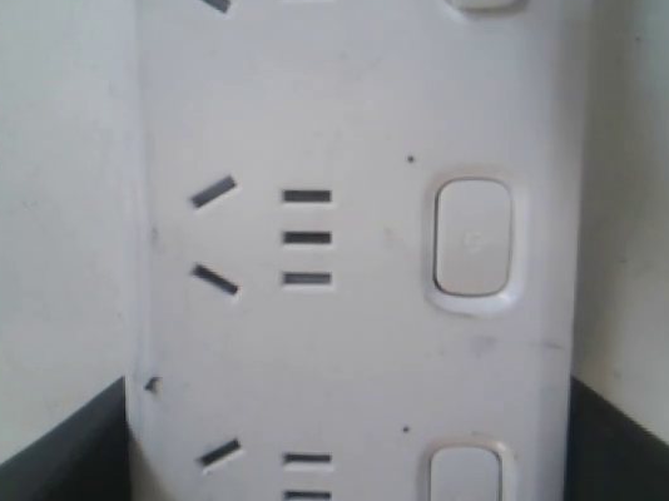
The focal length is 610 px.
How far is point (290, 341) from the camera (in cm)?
7.9
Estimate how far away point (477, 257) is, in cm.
7.6
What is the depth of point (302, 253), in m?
0.078
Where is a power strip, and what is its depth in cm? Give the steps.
Position in the image: (358, 227)
Edge pixels: (139, 274), (572, 286)
Size in the image = sqrt((572 - 139)**2 + (286 - 274)**2) = 433 px
Actual size ~ 5.6 cm
Distance from the camera = focal length * actual size / size in the image = 610 * 5.6 / 433 = 7.9 cm
